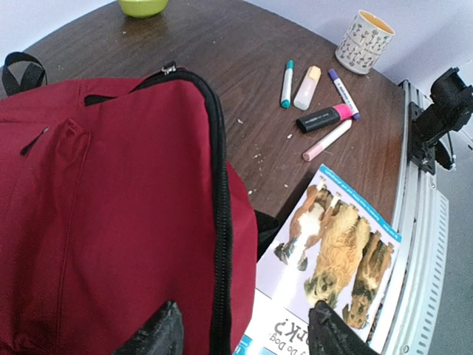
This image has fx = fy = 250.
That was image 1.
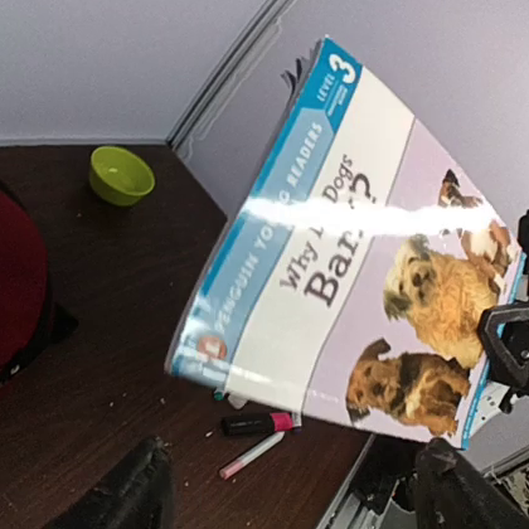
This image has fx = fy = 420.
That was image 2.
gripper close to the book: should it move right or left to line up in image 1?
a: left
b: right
b

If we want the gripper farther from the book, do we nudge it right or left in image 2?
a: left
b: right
a

